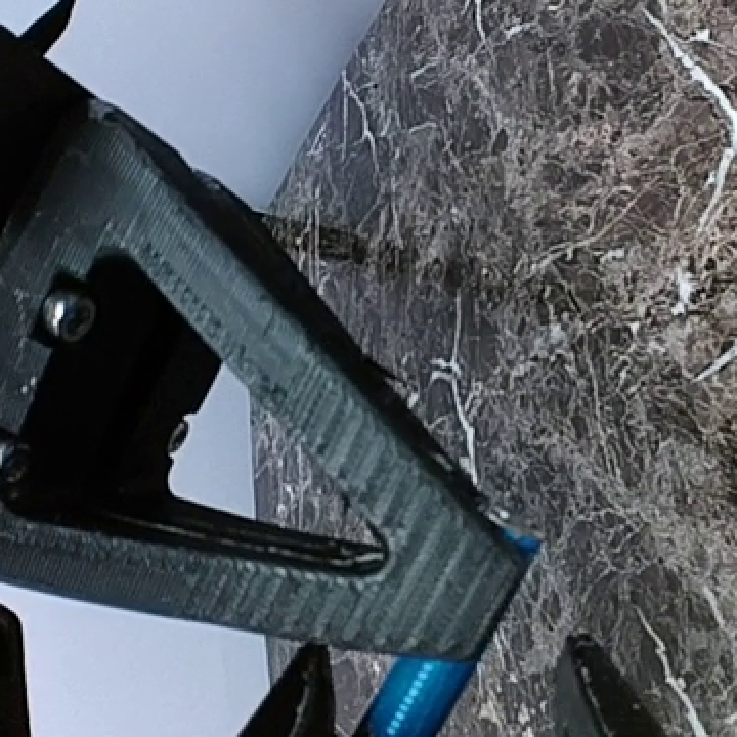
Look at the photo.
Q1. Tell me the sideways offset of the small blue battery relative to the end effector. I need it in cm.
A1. 0.4 cm left

